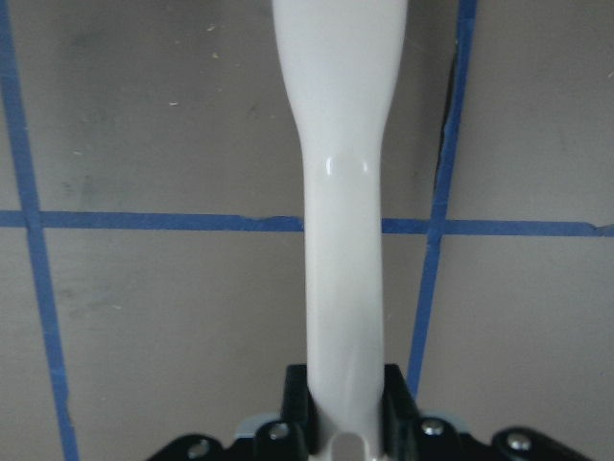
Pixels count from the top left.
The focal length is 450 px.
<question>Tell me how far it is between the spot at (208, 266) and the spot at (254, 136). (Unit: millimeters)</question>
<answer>83 mm</answer>
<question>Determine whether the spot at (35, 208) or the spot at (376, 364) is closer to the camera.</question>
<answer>the spot at (376, 364)</answer>
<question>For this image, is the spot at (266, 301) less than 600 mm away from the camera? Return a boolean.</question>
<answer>true</answer>
